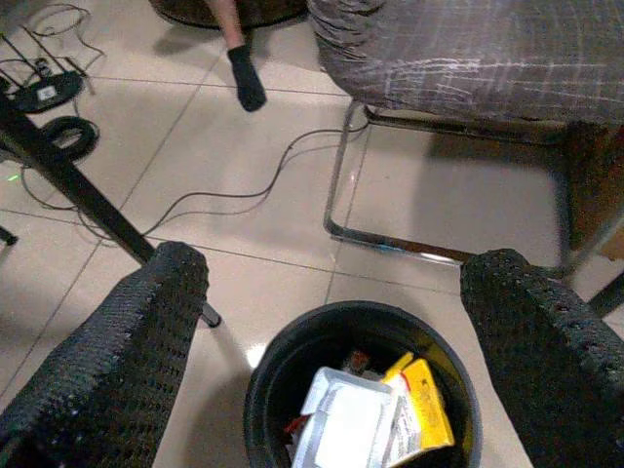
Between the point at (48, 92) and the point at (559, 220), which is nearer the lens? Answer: the point at (559, 220)
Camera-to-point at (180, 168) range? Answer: 1049 mm
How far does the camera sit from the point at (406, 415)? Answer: 516 mm
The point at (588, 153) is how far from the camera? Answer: 792 mm
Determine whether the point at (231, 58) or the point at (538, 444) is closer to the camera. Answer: the point at (538, 444)
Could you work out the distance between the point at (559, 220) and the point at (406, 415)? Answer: 584 mm
